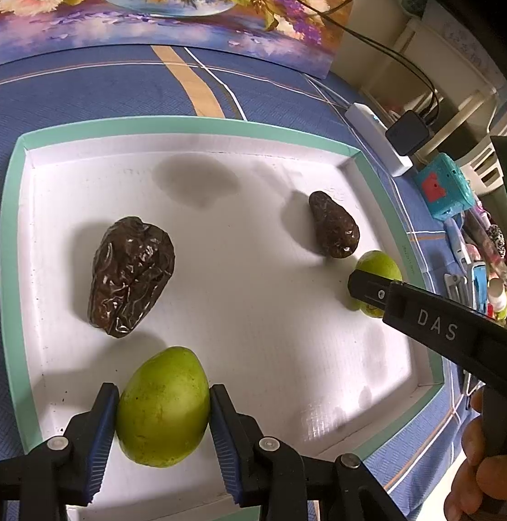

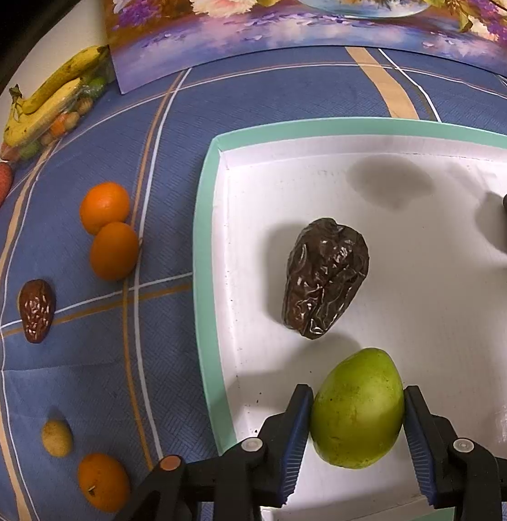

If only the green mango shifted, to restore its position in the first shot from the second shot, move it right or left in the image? left
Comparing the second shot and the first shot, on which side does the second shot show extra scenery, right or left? left
